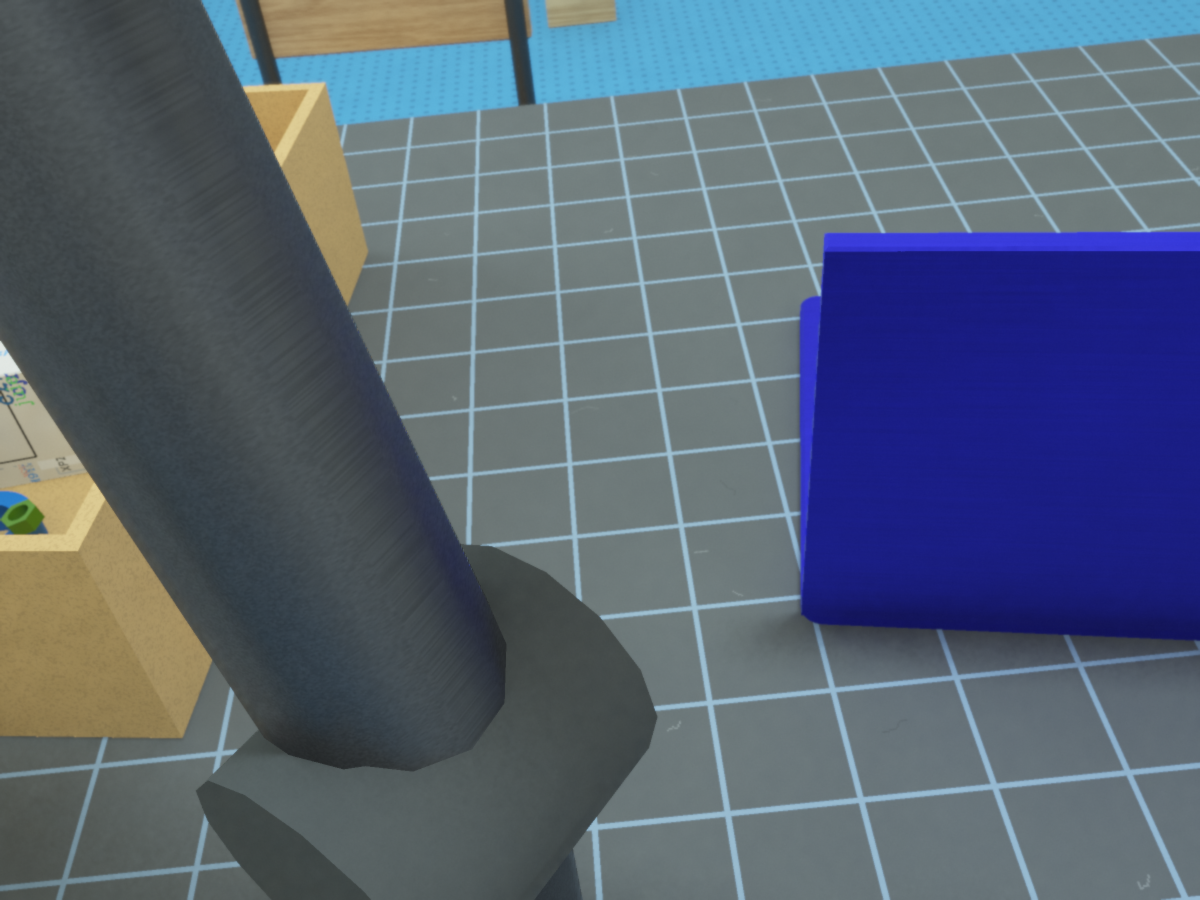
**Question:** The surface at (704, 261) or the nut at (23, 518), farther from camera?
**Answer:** The surface at (704, 261) is more distant.

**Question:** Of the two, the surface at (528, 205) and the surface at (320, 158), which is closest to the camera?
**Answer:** Closer: the surface at (320, 158)

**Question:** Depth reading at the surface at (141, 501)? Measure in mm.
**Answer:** The camera is 200mm from the surface at (141, 501).

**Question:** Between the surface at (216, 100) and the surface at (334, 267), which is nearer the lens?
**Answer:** The surface at (216, 100) is closer.

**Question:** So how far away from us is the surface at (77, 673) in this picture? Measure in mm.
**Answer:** 486mm, roughly.

